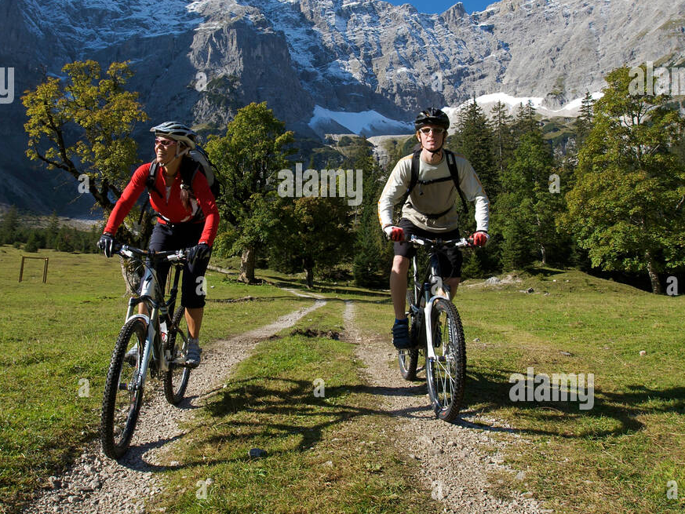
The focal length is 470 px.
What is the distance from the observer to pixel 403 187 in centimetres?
684

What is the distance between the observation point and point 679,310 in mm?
17829

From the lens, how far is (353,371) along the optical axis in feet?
28.6

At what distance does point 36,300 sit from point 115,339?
50.9 ft

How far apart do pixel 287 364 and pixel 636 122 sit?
31842 millimetres

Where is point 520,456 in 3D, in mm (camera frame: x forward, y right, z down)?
(5172, 1831, 2049)

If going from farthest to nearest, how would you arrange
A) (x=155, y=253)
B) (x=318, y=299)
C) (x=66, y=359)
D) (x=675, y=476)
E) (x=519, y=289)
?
1. (x=519, y=289)
2. (x=318, y=299)
3. (x=66, y=359)
4. (x=155, y=253)
5. (x=675, y=476)

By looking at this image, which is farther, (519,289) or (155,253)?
(519,289)

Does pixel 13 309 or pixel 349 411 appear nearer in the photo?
pixel 349 411

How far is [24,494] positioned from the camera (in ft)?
14.1

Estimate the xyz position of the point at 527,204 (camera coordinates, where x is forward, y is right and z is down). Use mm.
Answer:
(53050, 20361, -5938)

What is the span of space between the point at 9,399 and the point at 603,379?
9187 mm

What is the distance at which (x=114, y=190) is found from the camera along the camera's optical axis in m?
21.3

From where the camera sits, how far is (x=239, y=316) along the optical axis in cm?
1951

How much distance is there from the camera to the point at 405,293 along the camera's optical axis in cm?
741

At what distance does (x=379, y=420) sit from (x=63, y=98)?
23.5 metres

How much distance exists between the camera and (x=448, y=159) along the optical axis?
270 inches

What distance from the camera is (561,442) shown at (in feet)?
18.1

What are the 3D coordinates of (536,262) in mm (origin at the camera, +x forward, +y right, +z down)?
(54137, 21519, 470)

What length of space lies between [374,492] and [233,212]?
1263 inches

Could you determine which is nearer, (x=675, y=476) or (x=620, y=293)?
(x=675, y=476)

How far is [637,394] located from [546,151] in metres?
53.6

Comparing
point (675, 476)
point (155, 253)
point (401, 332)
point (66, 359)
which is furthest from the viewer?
point (66, 359)
